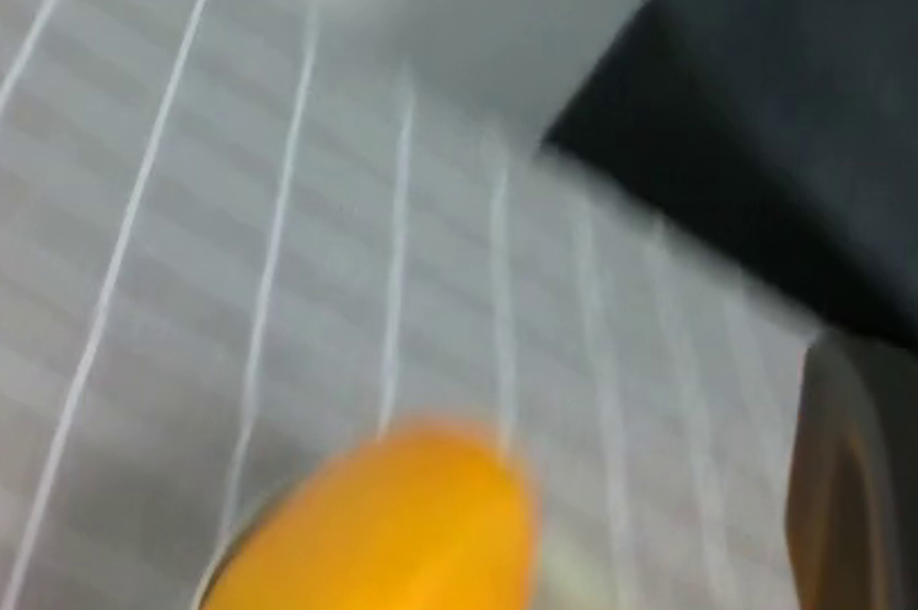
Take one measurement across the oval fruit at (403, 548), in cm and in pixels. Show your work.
True span ≈ 7.3 cm
Endpoints: (228, 548), (536, 548)
Span in the image = 536 - 228 = 308 px
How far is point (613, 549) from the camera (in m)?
0.467
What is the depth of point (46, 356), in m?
0.370
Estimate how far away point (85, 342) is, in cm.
38.2
